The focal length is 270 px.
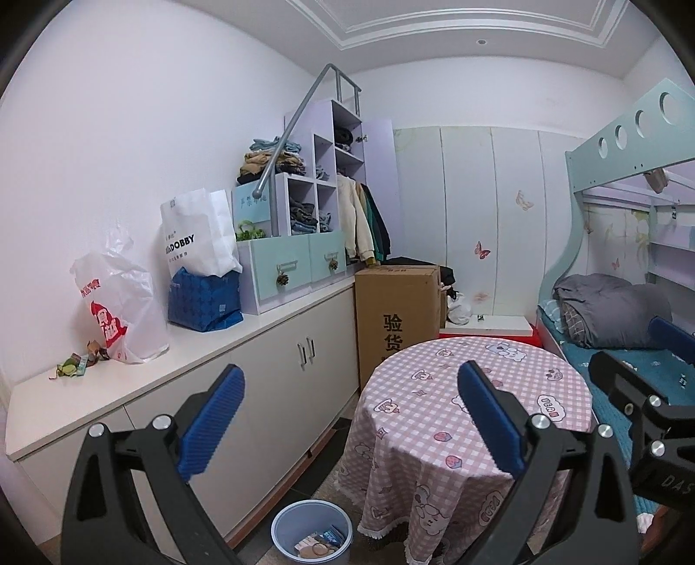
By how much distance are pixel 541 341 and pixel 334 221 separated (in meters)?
1.627

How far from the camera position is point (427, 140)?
174.5 centimetres

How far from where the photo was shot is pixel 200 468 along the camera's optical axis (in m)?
0.065

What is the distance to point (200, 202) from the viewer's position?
795 mm

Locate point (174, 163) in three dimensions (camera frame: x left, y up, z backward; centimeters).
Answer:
(79.4, 57.8, -92.0)

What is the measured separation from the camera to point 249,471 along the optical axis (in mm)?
769

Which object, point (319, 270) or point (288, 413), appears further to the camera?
point (319, 270)

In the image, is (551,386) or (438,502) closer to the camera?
(438,502)

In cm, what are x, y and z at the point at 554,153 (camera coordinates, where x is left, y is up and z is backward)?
(-151.9, 102.2, -134.4)

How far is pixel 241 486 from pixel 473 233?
2.023 meters

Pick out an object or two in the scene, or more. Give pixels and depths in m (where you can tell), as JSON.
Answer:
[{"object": "long white cabinet", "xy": [261, 378], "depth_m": 0.862}, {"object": "bunk bed", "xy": [586, 354]}, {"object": "white plastic bag", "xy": [117, 311]}, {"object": "pink checked cloth", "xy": [469, 413]}, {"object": "light blue trash bin", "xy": [312, 533]}, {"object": "cardboard box", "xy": [398, 313], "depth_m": 1.415}]

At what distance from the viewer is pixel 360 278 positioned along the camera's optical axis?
4.786 feet

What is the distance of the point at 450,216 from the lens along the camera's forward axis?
1.822 metres

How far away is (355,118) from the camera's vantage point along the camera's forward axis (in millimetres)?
1725

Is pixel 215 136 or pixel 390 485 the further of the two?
pixel 215 136

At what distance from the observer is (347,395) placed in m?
1.498

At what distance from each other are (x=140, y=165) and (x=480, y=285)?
7.224 ft

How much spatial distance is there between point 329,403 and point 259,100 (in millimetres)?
1863
